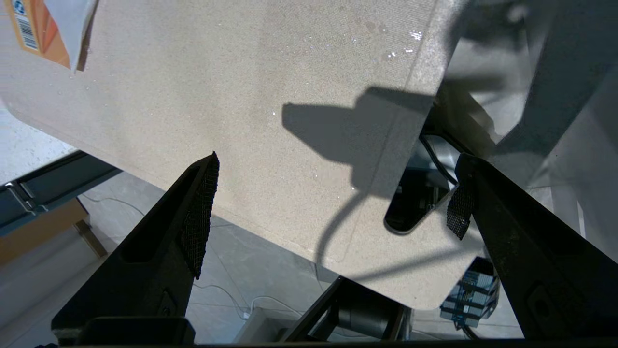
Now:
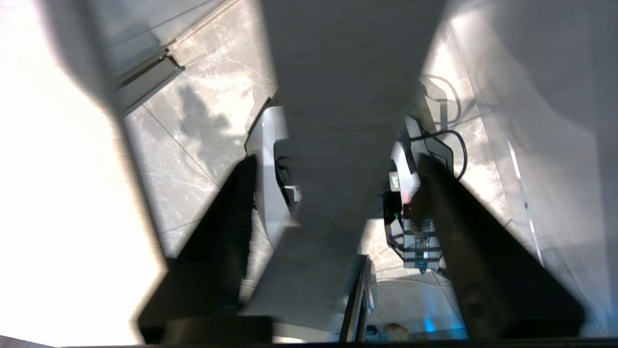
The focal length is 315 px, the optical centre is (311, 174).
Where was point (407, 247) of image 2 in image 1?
[449, 295]
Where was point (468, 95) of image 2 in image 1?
[542, 164]
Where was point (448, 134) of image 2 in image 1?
hidden
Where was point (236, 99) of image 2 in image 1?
hidden
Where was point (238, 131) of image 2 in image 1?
hidden
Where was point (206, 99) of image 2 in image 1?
hidden
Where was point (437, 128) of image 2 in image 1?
hidden
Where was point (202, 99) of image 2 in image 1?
hidden
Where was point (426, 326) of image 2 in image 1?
out of view
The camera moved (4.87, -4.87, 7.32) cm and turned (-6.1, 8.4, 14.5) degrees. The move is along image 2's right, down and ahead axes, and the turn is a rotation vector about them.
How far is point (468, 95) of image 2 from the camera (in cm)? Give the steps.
Match in image 1: (542, 164)
Lens distortion: small
Without the rotation = (542, 164) rotated by (6.1, -8.4, -14.5) degrees = (468, 85)
Disparity in y = 85 - 95 = -10 px
Pixels from centre = 85 - 174 = -89 px
Depth = (focal length × move down - pixels from centre × move ahead) / disparity = (315 × (-4.87) - (-89) × 7.32) / (-10) = (-1534.05 - (-651.48)) / (-10) = -882.57 / (-10) = 88.3 cm
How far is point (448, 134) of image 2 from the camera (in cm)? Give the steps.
Match in image 1: hidden, so can't triangulate
Depth ≈ 94.4 cm
